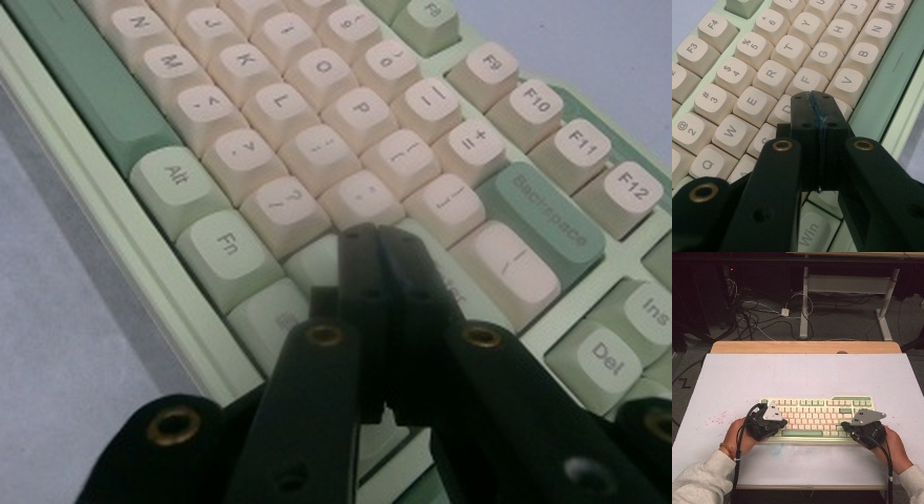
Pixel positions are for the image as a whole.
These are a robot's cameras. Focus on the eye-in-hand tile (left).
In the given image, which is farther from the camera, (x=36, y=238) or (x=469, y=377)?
(x=36, y=238)

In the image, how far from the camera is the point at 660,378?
111 mm

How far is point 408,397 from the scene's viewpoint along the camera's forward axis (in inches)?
3.02

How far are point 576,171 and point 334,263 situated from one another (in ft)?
0.264

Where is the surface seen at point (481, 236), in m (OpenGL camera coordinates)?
(0.038, 0.004, -0.119)

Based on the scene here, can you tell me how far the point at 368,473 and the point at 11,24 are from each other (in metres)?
0.161

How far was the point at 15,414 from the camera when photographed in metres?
0.108

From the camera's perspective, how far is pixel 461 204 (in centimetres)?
12.3

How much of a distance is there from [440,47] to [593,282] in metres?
0.091

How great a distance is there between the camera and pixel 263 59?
0.449ft

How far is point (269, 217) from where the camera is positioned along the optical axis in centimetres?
11.2

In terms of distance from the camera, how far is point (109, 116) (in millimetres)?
120

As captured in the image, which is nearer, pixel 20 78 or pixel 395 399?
pixel 395 399

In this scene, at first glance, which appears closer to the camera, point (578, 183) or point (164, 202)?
point (164, 202)

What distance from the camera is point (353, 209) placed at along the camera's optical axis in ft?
0.386

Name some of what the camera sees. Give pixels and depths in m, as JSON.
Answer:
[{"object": "keyboard", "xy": [337, 135], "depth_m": 0.128}]

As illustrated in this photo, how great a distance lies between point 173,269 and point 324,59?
0.079 m

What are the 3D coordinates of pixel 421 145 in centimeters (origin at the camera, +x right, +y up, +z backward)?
(2.4, 3.0, -13.0)
